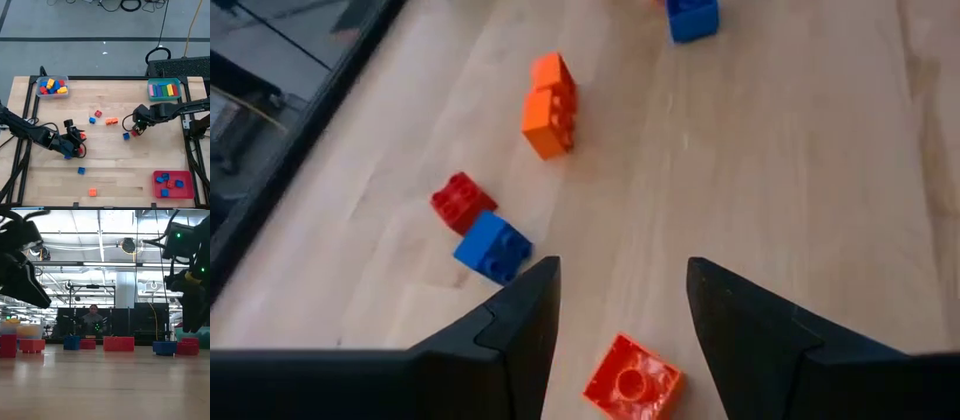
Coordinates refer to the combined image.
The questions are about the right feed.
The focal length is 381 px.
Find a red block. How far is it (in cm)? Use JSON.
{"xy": [459, 201], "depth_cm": 24.7}
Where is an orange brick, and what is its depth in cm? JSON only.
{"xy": [551, 106], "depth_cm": 24.3}
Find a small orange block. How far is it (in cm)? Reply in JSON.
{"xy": [631, 379], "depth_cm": 15.7}
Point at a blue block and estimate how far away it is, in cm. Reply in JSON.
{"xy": [492, 248], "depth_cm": 20.6}
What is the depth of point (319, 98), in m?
0.396
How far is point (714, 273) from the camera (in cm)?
9.2
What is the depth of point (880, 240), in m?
0.167
